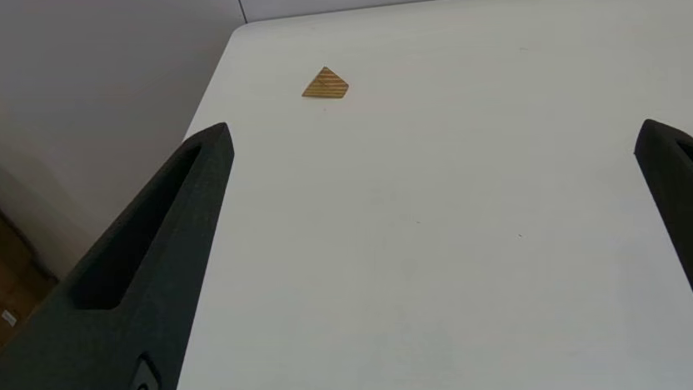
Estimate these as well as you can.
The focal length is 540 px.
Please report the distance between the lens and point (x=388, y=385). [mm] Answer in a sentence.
Measured from the camera, point (x=388, y=385) is 339 mm away.

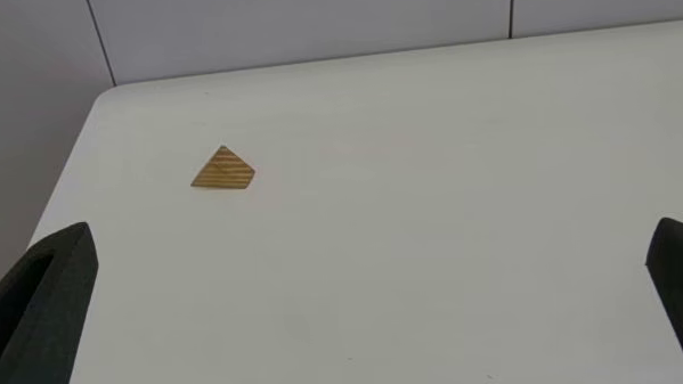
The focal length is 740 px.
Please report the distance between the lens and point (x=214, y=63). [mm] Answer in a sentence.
Measured from the camera, point (x=214, y=63) is 758 mm away.

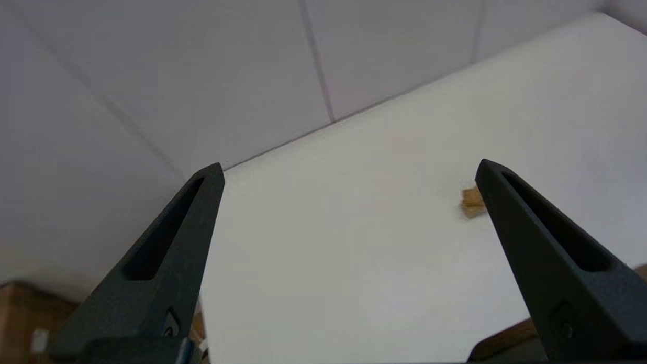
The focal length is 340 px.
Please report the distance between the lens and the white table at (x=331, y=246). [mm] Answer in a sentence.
Measured from the camera, the white table at (x=331, y=246) is 685 mm away.

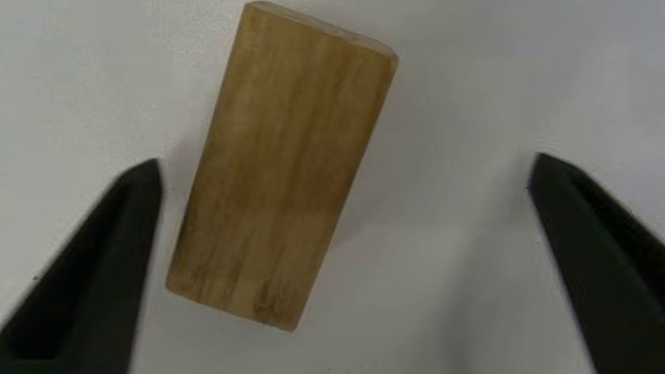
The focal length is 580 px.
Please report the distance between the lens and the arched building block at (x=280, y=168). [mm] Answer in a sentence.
Measured from the camera, the arched building block at (x=280, y=168) is 108 mm away.

